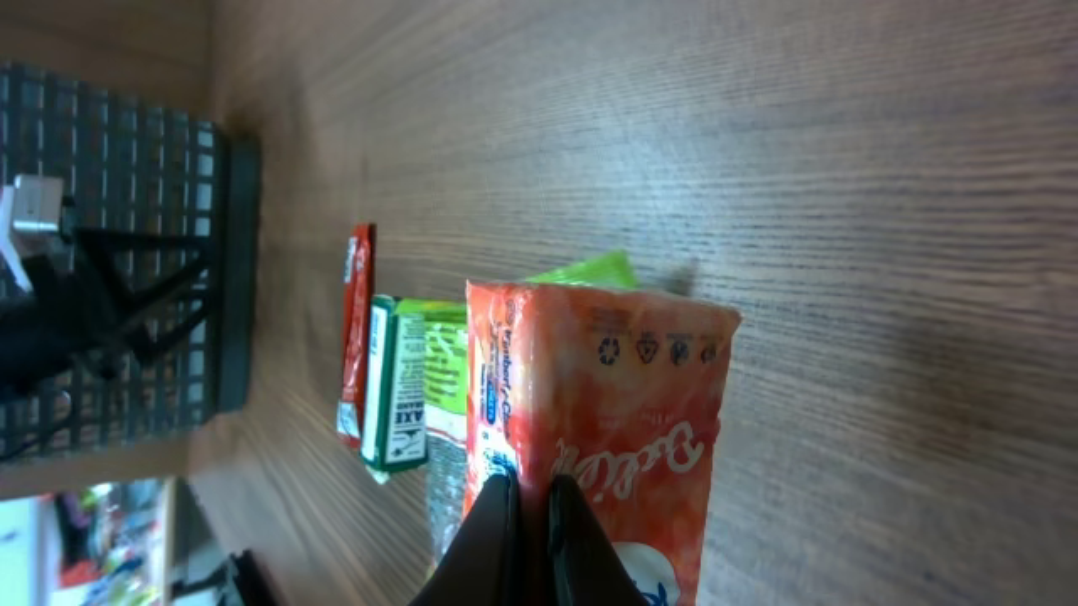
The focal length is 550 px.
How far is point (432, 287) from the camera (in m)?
0.314
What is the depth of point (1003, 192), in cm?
12.4
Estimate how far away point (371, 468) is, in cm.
29.4
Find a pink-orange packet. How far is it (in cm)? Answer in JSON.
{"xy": [597, 362], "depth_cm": 8.9}
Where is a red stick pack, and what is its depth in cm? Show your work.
Pixel: (361, 243)
Endpoints: (350, 448), (361, 224)
Size in pixels = sqrt((361 - 350)^2 + (448 - 224)^2) = 224 px
True size ≈ 15.5 cm
Distance = focal length * true size / size in pixels = 550 * 15.5 / 224 = 38.1 cm
